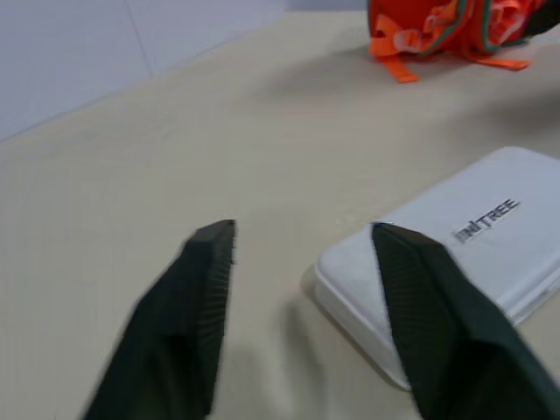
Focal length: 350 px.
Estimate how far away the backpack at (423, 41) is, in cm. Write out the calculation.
Real span ~ 16.5 cm
Endpoints: (371, 41), (518, 41)
Span in pixels = 518 - 371 = 147 px
Depth = focal length * real span / span in pixels = 350 * 16.5 / 147 = 39.3 cm
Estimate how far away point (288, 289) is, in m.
0.181
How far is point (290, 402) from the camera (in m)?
0.141
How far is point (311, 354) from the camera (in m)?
0.155
